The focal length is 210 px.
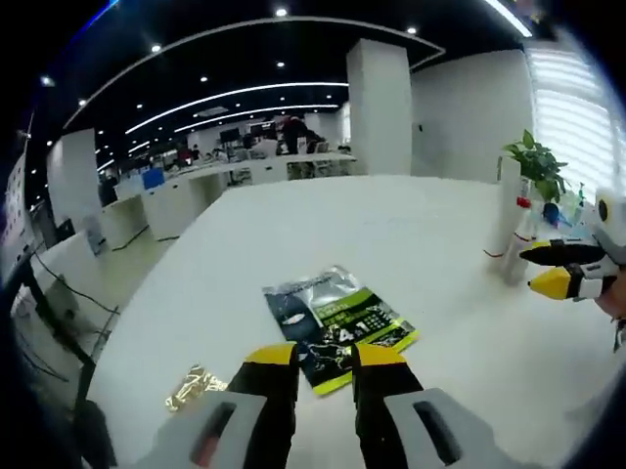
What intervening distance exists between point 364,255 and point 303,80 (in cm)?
474.6

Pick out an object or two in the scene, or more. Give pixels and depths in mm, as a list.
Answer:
- sachet (339, 325): 203 mm
- table (411, 234): 391 mm

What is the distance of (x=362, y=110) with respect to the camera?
7.558ft

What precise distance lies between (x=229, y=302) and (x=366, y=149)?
2.733 meters

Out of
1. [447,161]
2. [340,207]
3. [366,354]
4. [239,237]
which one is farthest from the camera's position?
[447,161]

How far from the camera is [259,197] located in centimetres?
69.8

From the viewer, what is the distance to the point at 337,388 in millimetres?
145

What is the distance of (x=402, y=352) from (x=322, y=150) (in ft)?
11.264

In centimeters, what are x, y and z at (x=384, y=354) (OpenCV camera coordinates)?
(3.2, 5.4, 9.1)

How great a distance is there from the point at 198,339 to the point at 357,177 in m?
0.939

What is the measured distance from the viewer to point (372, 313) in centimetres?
21.7

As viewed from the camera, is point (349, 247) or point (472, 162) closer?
point (349, 247)

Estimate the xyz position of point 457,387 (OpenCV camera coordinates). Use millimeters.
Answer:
(122, 126, 124)

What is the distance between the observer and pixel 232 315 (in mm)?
223

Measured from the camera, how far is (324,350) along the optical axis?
17.7 centimetres

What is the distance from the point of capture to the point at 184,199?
6.753 feet

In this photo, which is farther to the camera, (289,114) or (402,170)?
(289,114)

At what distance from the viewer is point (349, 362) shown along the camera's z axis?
16.4cm
